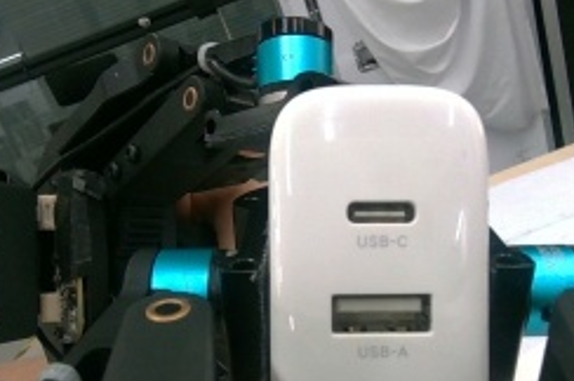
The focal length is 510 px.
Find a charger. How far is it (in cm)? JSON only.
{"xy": [379, 266], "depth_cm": 8.0}
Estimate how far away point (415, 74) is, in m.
1.71
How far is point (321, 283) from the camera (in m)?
0.08
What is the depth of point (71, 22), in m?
2.25
